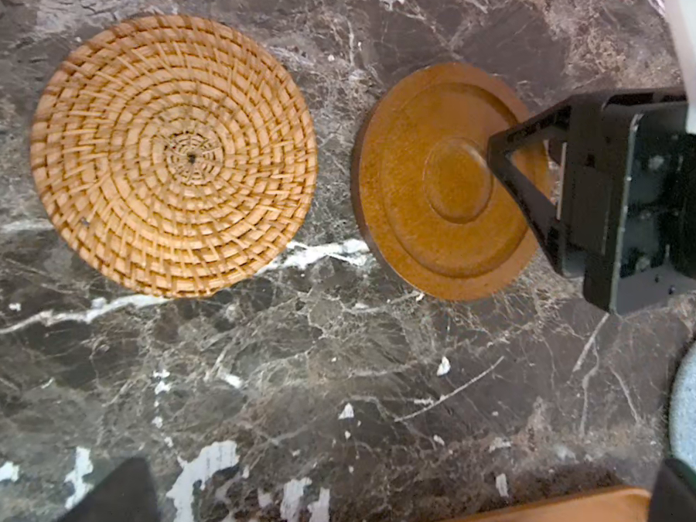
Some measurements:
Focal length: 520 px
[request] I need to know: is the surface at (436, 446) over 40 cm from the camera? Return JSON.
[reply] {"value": false}
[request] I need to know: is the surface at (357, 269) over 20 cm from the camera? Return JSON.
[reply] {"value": true}
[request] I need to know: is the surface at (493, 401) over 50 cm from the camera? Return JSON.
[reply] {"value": false}
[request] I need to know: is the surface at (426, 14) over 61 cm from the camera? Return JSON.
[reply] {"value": false}
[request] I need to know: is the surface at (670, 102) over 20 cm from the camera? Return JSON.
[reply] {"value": false}
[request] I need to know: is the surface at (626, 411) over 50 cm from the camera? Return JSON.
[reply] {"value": false}
